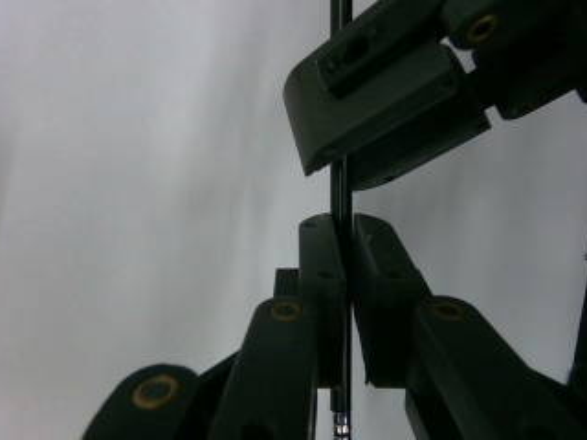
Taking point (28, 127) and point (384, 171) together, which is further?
point (28, 127)

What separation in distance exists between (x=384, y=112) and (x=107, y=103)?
132 mm

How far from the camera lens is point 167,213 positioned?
0.167m

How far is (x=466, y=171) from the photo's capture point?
16.6cm

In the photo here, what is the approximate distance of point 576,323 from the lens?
0.539ft

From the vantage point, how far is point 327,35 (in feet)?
0.551

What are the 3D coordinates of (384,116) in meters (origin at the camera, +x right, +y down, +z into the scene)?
(0.019, -0.022, 0.083)

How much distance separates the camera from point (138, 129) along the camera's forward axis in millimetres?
168

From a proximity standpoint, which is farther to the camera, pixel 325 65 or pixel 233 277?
pixel 233 277

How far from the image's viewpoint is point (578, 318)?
6.47 inches

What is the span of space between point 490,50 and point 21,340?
0.642 ft

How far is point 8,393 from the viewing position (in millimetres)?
166

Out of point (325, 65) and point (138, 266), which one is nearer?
point (325, 65)

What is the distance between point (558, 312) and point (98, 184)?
0.202 m

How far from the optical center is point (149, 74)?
0.169 metres

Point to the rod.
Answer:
(340, 197)

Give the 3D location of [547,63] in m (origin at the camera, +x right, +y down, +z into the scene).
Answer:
(0.062, -0.038, 0.094)

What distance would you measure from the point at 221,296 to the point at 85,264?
5.7cm
